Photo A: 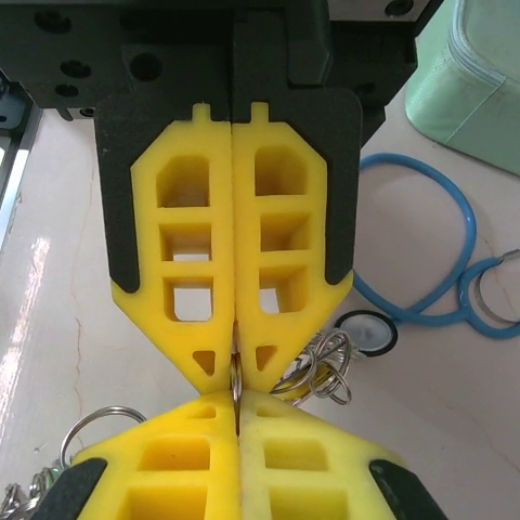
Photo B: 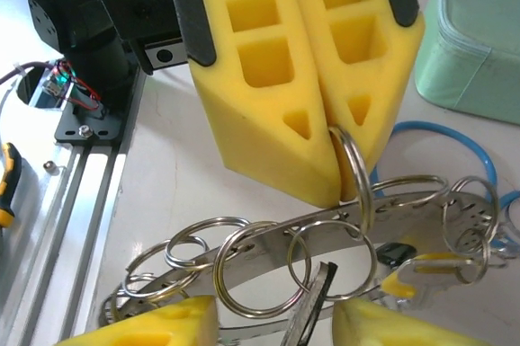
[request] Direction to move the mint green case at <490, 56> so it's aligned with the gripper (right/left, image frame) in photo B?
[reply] left
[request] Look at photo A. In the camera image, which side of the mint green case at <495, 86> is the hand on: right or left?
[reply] left
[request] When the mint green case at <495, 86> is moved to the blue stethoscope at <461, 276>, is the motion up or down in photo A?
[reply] down
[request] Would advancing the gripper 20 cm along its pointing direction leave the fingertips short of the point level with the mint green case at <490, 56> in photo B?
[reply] yes
